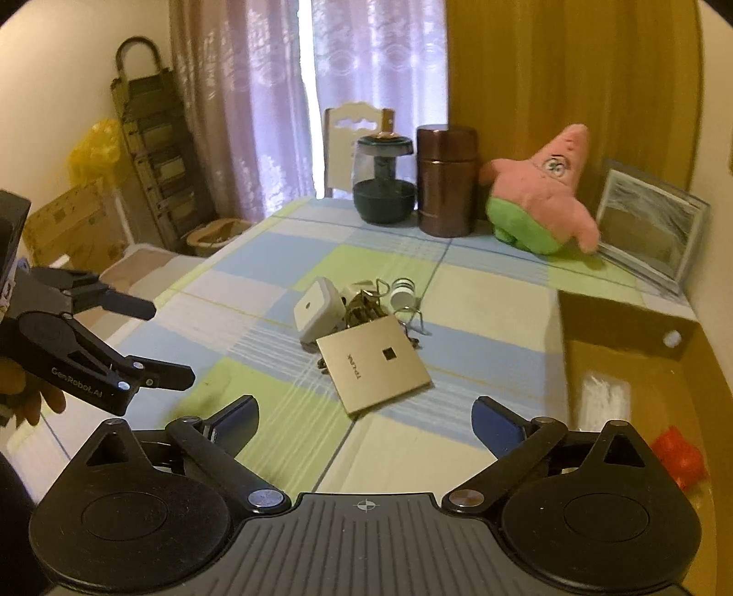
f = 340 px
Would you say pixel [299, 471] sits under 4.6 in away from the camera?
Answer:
nope
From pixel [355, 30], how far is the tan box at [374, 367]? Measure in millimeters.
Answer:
1550 mm
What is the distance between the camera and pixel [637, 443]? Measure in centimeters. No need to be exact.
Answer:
6 cm
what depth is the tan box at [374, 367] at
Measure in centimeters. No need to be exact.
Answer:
33 cm
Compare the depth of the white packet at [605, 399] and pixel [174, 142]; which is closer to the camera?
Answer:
the white packet at [605, 399]
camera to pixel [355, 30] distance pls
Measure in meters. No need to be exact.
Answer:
1.13 m
